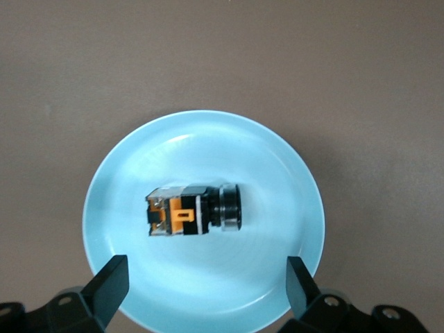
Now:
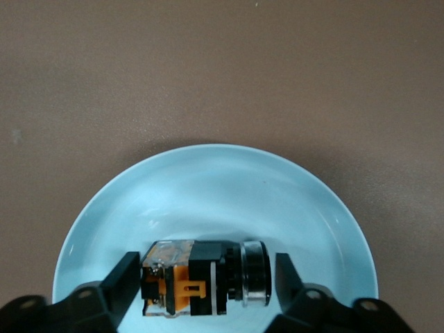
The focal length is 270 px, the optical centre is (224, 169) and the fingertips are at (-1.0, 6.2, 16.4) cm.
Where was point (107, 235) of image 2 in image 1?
[120, 184]
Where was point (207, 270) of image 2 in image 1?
[194, 201]
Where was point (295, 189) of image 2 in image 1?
[263, 146]
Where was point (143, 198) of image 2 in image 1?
[146, 155]
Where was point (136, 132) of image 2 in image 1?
[139, 104]
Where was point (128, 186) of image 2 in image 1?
[135, 145]
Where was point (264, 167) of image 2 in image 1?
[239, 128]
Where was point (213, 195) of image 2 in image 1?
[200, 151]
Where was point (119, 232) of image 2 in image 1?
[130, 181]
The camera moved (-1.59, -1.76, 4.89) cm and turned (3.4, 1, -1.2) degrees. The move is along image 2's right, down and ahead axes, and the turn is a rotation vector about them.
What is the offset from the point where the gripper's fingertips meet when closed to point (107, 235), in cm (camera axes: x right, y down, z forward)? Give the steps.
In image 1: (120, 184)
Lens distortion: small
Corrected for the turn = (120, 184) rotated by (-3.4, -1, 1.2) degrees = (114, 198)
Disparity in y = 198 - 235 = -37 px
Pixels from centre = 198 - 169 = 29 px
Depth = (focal length * move down - pixels from centre * move ahead) / disparity = (270 * (-1.76) - 29 * 4.89) / (-37) = (-475.2 - 141.81) / (-37) = -617.01 / (-37) = 16.7 cm
Right of the camera = (x - centre x) * depth / focal length = (107 - 224) * 16.7 / 270 = -7.2 cm
Down from the camera = (y - centre y) * depth / focal length = (235 - 169) * 16.7 / 270 = 4.1 cm
Offset = (right, down, depth) - fingertips = (-7.2, 4.1, 16.7) - (-1.0, 6.2, 16.4) = (-6.2, -2.1, 0.3) cm
Is that point where the fingertips would close? no
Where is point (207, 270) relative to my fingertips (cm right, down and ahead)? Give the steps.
In image 1: (194, 201)
Lens distortion: small
Corrected for the turn = (194, 201) rotated by (-3.4, -1, 1.2) degrees = (188, 217)
Disparity in y = 217 - 270 = -53 px
Pixels from centre = 217 - 169 = 48 px
Depth = (focal length * move down - pixels from centre * move ahead) / disparity = (270 * (-1.76) - 48 * 4.89) / (-53) = (-475.2 - 234.72) / (-53) = -709.92 / (-53) = 13.4 cm
Right of the camera = (x - centre x) * depth / focal length = (207 - 224) * 13.4 / 270 = -0.8 cm
Down from the camera = (y - centre y) * depth / focal length = (270 - 169) * 13.4 / 270 = 5.0 cm
Offset = (right, down, depth) - fingertips = (-0.8, 5.0, 13.4) - (-1.0, 6.2, 16.4) = (0.2, -1.2, -3.0) cm
Is that point where the fingertips would close? maybe
